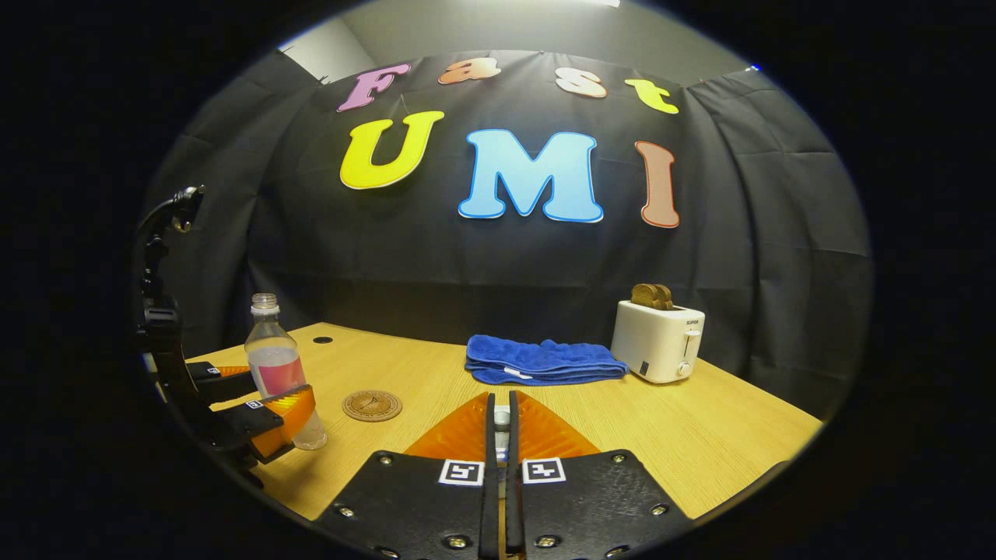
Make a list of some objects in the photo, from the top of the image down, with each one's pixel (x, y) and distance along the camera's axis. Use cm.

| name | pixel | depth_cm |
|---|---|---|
| blue letter M | [564, 159] | 59.6 |
| yellow letter U | [358, 171] | 58.1 |
| white toaster | [658, 346] | 39.5 |
| blue towel | [490, 360] | 48.2 |
| round brown coaster | [372, 406] | 29.2 |

